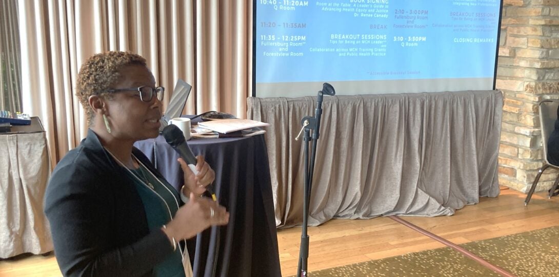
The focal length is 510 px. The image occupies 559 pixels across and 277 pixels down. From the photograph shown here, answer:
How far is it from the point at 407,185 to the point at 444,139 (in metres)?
0.46

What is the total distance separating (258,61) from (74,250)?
230 cm

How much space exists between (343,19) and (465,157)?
1.51 meters

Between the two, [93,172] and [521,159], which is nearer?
[93,172]

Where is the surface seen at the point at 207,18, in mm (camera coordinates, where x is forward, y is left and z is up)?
(3137, 447, 748)

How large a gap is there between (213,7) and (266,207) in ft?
4.61

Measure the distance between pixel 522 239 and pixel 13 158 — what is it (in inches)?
120

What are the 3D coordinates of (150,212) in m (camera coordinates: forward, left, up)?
(1.22, 0.31, -0.18)

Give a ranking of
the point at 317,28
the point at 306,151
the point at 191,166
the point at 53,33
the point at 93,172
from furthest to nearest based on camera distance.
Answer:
the point at 317,28
the point at 53,33
the point at 306,151
the point at 191,166
the point at 93,172

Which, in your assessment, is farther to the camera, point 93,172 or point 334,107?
point 334,107

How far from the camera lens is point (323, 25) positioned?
332 cm

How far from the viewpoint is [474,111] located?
12.7 ft

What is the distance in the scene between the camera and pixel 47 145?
2.68 m

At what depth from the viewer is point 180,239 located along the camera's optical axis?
3.78 ft

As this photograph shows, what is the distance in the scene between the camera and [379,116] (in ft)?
11.7

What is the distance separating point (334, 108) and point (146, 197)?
2.31 meters

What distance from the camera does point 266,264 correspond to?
2.32 metres

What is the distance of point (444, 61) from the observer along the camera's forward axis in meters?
3.77

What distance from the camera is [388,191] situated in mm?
3684

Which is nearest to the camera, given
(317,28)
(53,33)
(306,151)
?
(306,151)

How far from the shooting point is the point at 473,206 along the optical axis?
3914mm

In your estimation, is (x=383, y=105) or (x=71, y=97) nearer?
(x=71, y=97)

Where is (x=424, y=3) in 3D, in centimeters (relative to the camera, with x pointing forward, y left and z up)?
(359, -103, 96)
